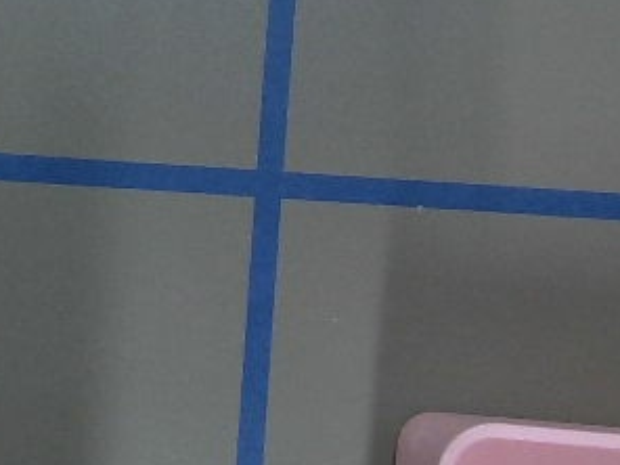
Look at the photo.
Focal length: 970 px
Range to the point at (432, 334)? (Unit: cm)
36.6 cm
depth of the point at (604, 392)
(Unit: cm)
37.1 cm
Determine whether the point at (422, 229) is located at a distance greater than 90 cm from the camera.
no
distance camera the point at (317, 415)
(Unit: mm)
359 mm
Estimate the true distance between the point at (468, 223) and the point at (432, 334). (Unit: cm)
4.3 cm
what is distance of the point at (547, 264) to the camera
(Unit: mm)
372 mm
